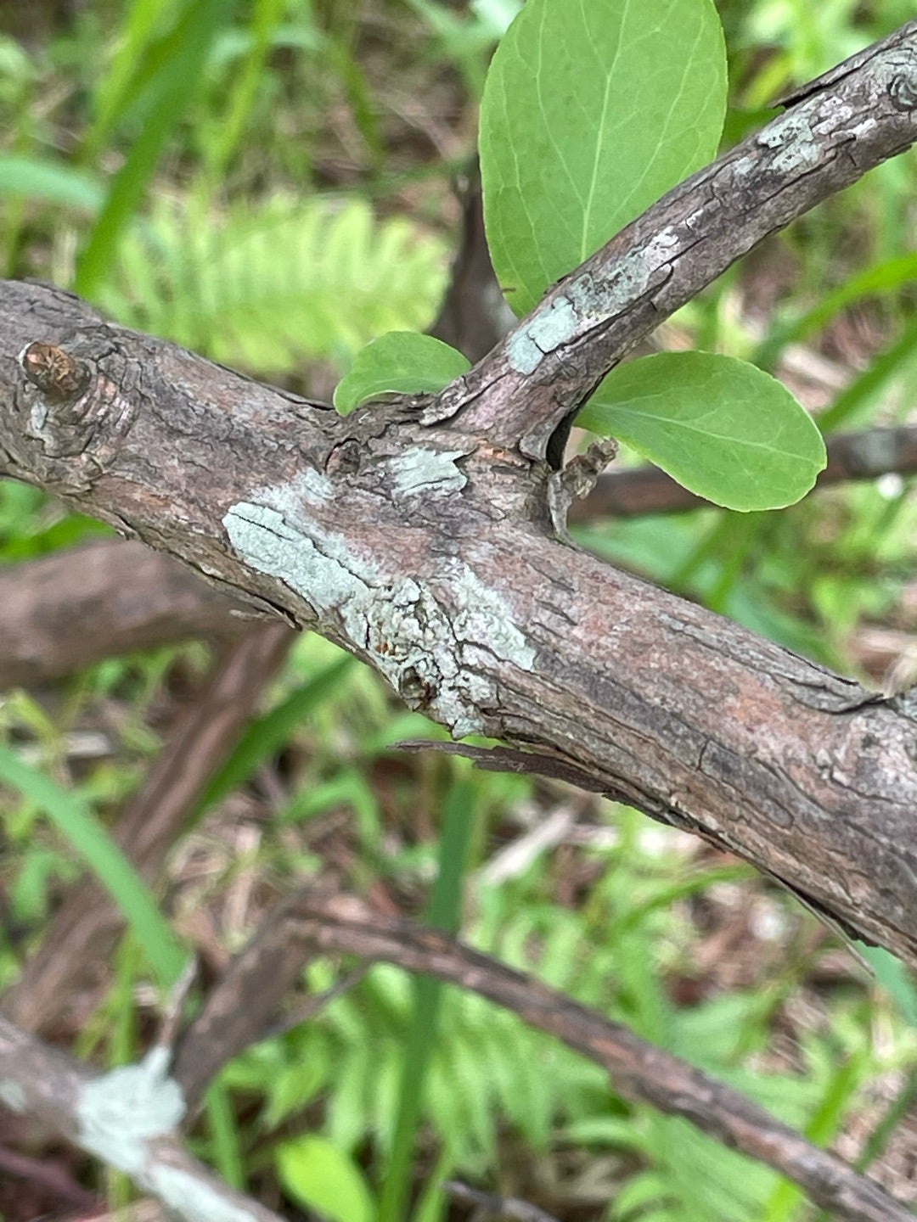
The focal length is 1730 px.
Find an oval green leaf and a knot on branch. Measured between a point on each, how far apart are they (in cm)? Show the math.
Oval green leaf: pixel (711, 428), depth ≈ 17.2 cm
Knot on branch: pixel (67, 416), depth ≈ 17.3 cm
Offset across the image ≈ 6.4 cm
Depth offset = 17.3 - 17.2 = 0.1 cm
Distance = √(offset across the image² + depth offset²) = √(6.4² + 0.1²) = 6.4 cm
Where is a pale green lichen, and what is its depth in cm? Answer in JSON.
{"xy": [389, 608], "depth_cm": 16.2}
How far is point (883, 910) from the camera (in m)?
0.138
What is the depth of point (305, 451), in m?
0.172
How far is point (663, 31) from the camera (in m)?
0.169
